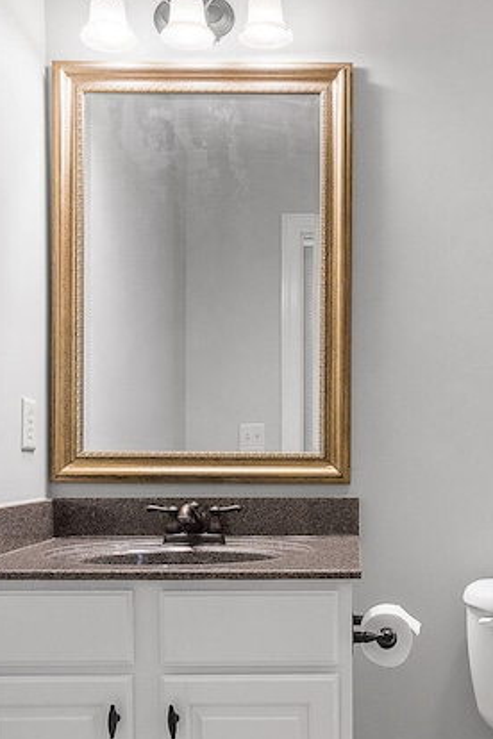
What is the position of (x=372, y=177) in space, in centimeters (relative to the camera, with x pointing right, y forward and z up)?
(31, 244, 46)

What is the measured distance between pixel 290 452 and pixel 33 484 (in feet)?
1.97

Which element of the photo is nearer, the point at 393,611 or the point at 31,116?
the point at 393,611

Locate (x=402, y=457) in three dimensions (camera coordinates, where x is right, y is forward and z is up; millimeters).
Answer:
(380, 2388, -216)

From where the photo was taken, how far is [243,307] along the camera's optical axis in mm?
2421

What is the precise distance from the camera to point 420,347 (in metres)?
2.40

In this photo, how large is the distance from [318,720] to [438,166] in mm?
1344

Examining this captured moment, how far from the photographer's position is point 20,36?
7.72 ft

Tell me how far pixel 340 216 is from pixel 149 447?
28.3 inches

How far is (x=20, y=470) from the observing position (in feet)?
7.48

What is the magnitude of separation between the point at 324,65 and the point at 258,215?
39 cm

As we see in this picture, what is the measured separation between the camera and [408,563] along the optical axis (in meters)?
2.37

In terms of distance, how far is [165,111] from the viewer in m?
2.48

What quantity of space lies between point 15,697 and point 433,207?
1444 mm

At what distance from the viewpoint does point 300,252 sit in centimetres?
241

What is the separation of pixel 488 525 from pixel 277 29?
1252mm

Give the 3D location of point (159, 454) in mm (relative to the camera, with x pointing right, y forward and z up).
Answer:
(-205, 2429, -207)

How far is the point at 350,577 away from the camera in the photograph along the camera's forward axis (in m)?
1.77

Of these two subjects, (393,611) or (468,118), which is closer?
(393,611)

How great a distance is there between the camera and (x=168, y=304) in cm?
245

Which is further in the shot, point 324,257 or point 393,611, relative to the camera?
point 324,257
